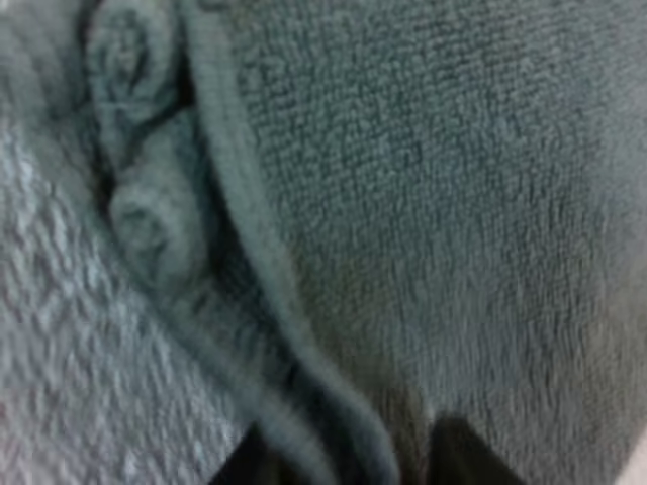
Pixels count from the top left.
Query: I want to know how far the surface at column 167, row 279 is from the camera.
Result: Maybe 8.4 centimeters.
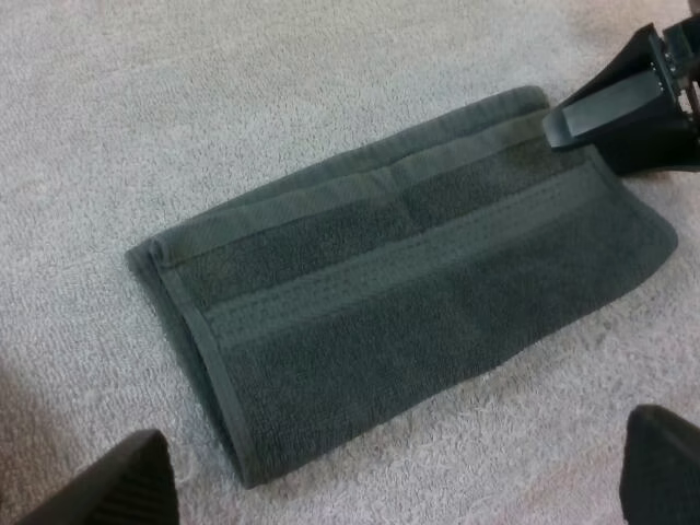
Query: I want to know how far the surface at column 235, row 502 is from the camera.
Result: Maybe 31.4 centimeters.
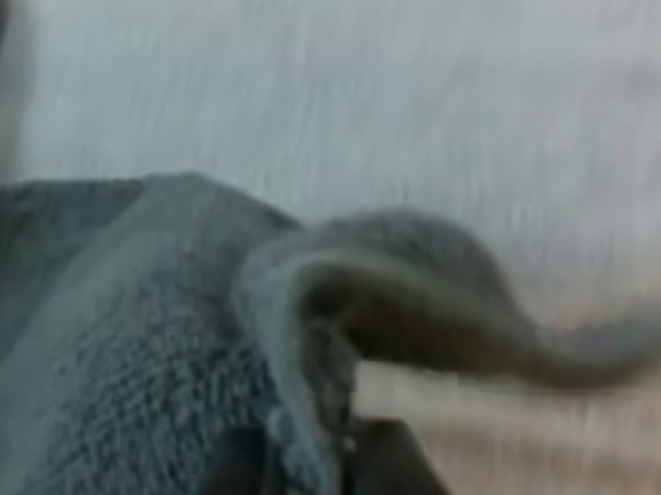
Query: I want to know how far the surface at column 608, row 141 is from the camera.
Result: Maybe 44.5 centimeters.
